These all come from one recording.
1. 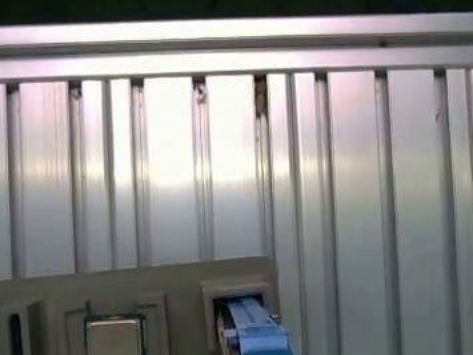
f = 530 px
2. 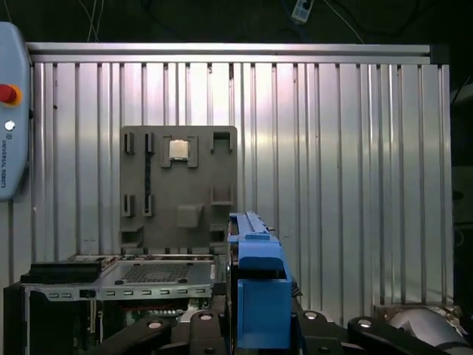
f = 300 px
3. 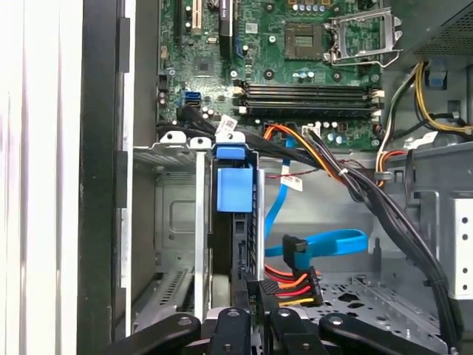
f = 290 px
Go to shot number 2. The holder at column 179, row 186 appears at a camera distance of 533 mm.
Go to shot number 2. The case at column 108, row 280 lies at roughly 385 mm from the camera.
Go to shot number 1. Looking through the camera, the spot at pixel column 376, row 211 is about 347 mm away.
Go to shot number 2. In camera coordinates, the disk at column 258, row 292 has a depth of 115 mm.
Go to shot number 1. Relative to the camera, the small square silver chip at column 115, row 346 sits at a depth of 305 mm.
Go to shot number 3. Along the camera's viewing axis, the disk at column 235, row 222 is 180 mm out.
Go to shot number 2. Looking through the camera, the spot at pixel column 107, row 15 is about 1374 mm away.
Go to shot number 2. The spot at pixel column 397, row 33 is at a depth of 1449 mm.
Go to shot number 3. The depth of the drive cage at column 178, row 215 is 328 mm.
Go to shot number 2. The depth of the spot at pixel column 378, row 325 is 110 mm.
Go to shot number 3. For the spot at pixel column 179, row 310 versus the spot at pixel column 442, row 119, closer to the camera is the spot at pixel column 179, row 310.
